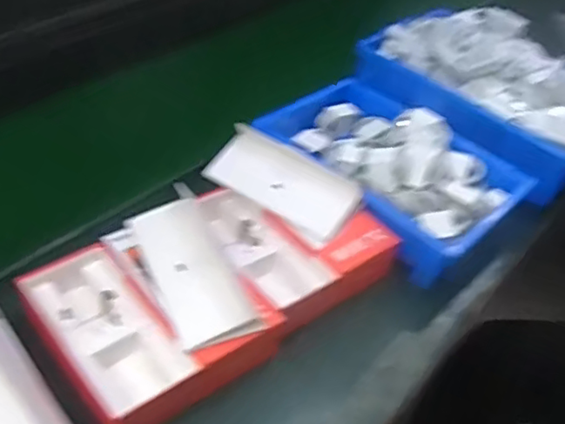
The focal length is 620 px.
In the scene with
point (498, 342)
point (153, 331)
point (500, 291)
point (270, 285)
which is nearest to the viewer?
point (153, 331)

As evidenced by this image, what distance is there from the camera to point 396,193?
75.4 cm

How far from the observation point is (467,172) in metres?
0.819

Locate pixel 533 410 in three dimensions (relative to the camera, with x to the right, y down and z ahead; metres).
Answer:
(0.449, 0.355, 1.106)

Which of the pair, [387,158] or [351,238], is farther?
[387,158]

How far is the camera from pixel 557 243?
1.913 meters

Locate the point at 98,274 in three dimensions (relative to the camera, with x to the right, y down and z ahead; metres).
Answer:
(-0.184, 0.063, 0.622)

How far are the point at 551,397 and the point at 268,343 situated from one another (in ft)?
2.359

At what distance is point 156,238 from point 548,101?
0.593 m

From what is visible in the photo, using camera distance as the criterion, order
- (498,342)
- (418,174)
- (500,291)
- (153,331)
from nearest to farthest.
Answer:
(153,331)
(418,174)
(498,342)
(500,291)

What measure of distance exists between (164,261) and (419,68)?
20.89 inches

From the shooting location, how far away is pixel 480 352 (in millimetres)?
1154

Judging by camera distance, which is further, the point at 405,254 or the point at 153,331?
the point at 405,254

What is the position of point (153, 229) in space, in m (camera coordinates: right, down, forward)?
(-0.129, 0.018, 0.623)

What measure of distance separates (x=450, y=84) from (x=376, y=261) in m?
0.368

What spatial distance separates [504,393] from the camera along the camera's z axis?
1.134 metres

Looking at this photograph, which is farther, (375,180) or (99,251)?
(375,180)

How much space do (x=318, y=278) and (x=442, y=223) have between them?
16.7 centimetres

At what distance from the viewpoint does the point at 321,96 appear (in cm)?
89.7

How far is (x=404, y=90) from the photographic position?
914mm

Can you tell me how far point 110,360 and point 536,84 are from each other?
2.258 ft

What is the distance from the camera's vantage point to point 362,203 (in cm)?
71.3

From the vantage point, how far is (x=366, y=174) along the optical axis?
30.01 inches
